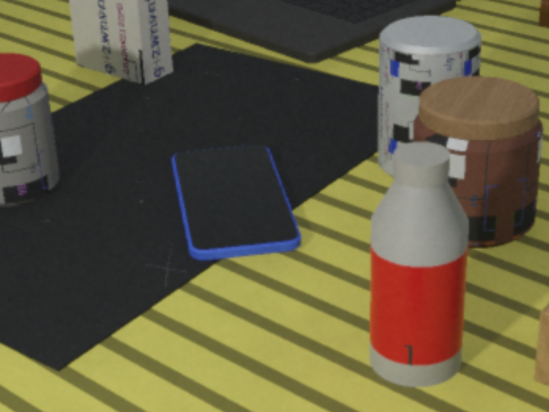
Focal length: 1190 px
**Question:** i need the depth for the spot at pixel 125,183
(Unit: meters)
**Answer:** The spot at pixel 125,183 appears at a camera distance of 0.918 m.

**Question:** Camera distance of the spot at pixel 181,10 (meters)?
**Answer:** In camera coordinates, the spot at pixel 181,10 has a depth of 1.244 m.

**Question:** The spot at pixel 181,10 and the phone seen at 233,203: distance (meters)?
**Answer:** From the spot at pixel 181,10 to the phone seen at 233,203 it is 0.435 m.

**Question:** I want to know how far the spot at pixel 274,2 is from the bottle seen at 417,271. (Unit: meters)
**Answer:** The 3D distance between the spot at pixel 274,2 and the bottle seen at 417,271 comes to 0.659 m.

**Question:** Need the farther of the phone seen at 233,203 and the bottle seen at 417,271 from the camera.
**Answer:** Between the phone seen at 233,203 and the bottle seen at 417,271, the greater distance from the camera belongs to the phone.

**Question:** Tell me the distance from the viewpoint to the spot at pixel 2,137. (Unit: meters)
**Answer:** The spot at pixel 2,137 is at a depth of 0.857 m.

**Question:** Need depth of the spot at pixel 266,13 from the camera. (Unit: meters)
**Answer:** From where the picture was taken, the spot at pixel 266,13 is about 1.223 m away.

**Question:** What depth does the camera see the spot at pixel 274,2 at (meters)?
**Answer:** The picture puts the spot at pixel 274,2 at a depth of 1.253 m.

